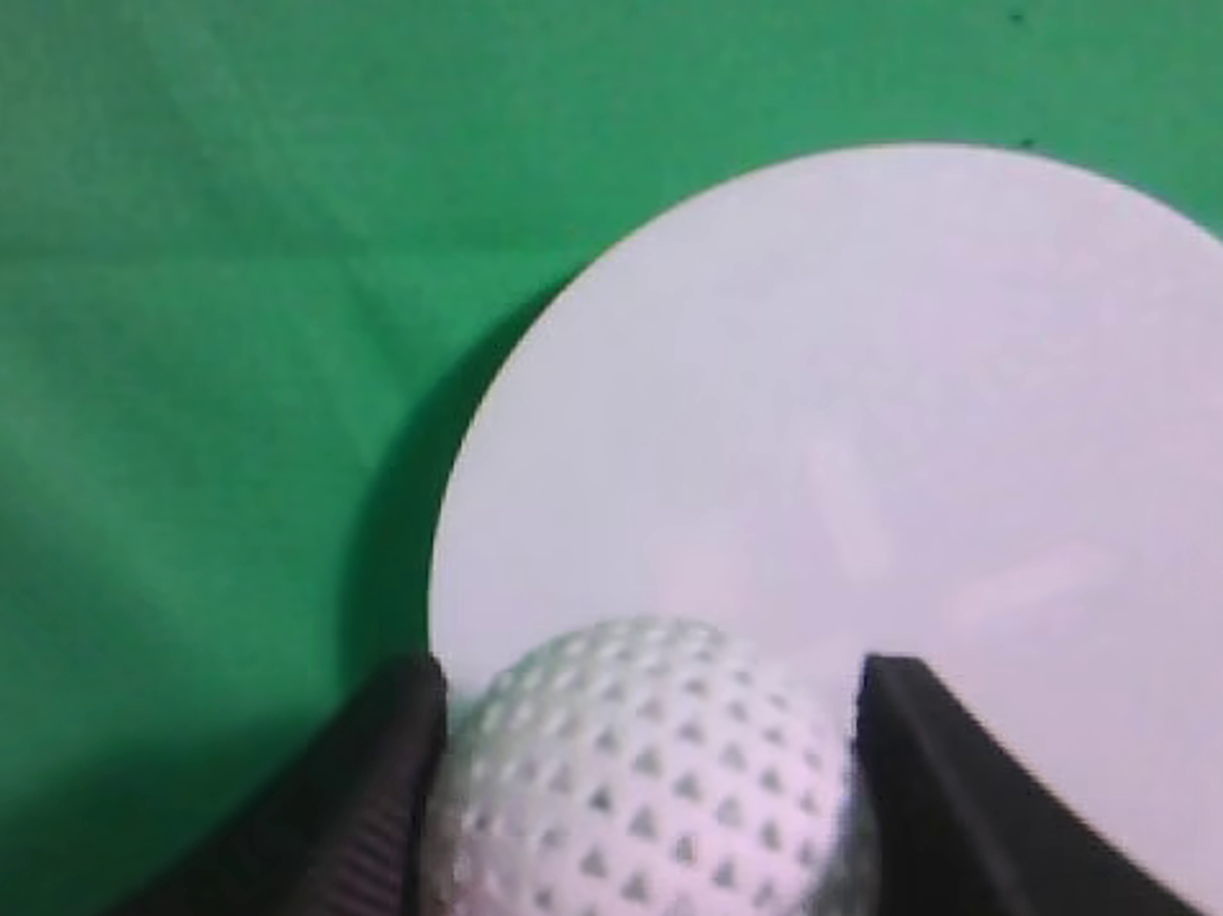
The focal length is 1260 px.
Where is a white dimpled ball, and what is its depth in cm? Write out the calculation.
Position in the image: (649, 871)
Edges: (424, 850), (875, 850)
Size in the image = 875 − 424 = 451 px
True size ≈ 3.5 cm
Depth = focal length × true size ÷ size in the image = 1260 × 3.5 ÷ 451 = 9.8 cm
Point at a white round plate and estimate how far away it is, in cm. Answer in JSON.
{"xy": [952, 404], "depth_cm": 15.6}
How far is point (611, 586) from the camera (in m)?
0.165
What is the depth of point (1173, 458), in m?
0.153
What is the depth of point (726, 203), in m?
0.155
